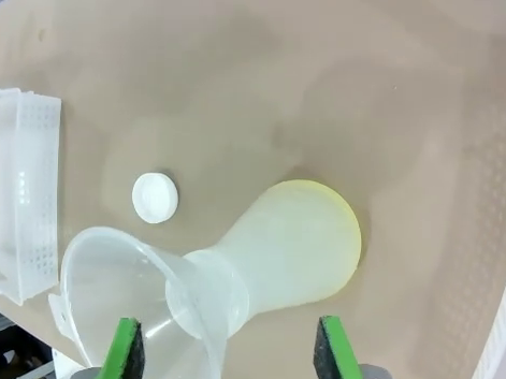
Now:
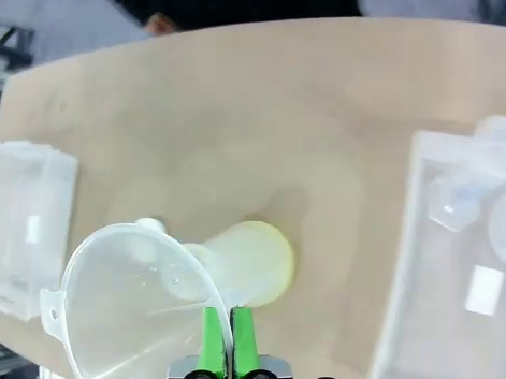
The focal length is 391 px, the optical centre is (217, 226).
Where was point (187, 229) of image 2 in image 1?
[204, 187]
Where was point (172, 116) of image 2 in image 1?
[174, 34]
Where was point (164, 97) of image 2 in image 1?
[163, 9]
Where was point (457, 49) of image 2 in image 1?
out of view
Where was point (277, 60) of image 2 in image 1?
out of view
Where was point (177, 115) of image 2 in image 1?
[181, 32]
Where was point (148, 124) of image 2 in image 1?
[144, 46]
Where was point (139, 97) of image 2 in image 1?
[130, 13]
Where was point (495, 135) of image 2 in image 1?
out of view
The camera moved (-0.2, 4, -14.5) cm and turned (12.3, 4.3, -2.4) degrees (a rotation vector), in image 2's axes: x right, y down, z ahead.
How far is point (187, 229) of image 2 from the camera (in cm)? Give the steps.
In image 1: (204, 187)
Lens distortion: small
Without the rotation = (204, 187) rotated by (-12.3, -4.3, 2.4) degrees = (174, 270)
Shift in y = 270 - 229 = 41 px
Pixels from centre = 270 - 226 = 44 px
Depth = (focal length × move down - pixels from centre × move ahead) / shift = (391 × 4 - 44 × (-14.5)) / 41 = (1564 - (-638)) / 41 = 2202 / 41 = 53.7 cm
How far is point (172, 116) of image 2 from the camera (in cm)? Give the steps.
In image 1: (174, 34)
Lens distortion: too large to triangulate
Estimated depth ≈ 55.3 cm
